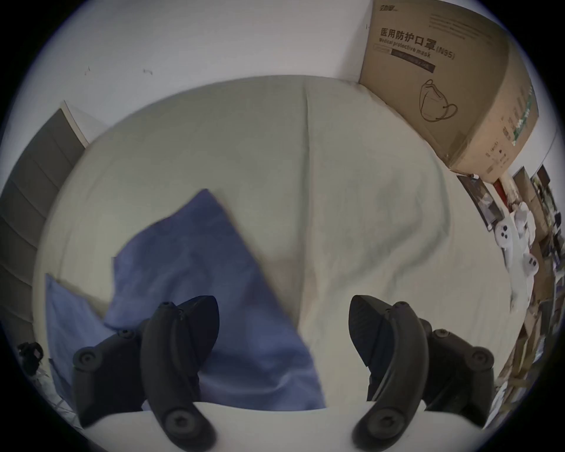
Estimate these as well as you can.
Find the depth of pixel (x=154, y=136). Use centimetres. Round it. Answer in JSON.
Answer: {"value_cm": 28}
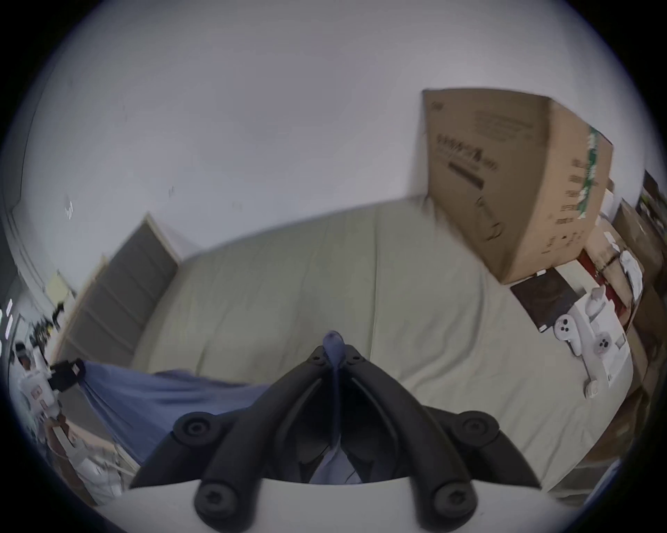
Find the depth of pixel (x=314, y=170). Use centimetres. Round it. Answer in JSON.
Answer: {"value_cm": 79}
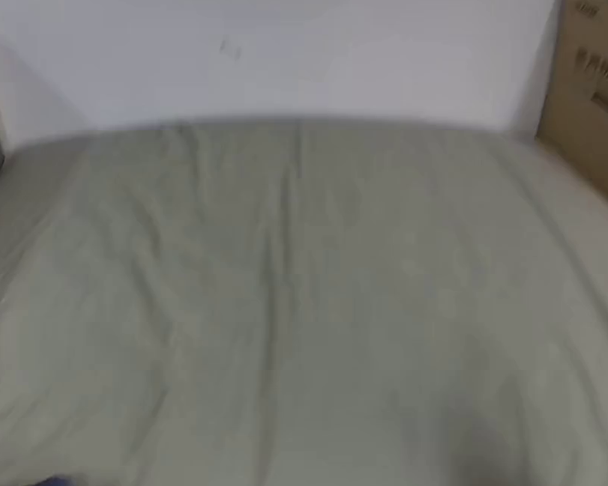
Find the depth of pixel (x=210, y=174). Use centimetres. Round it. Answer in JSON.
Answer: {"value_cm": 76}
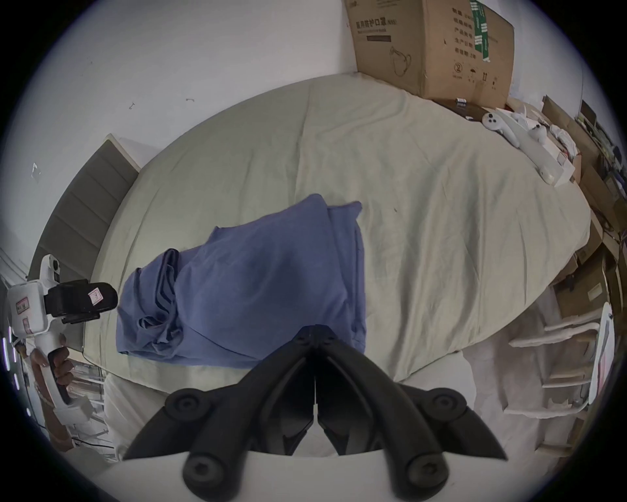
Find the depth of pixel (x=453, y=253). Use centimetres. Round it. Answer in JSON.
Answer: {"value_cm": 18}
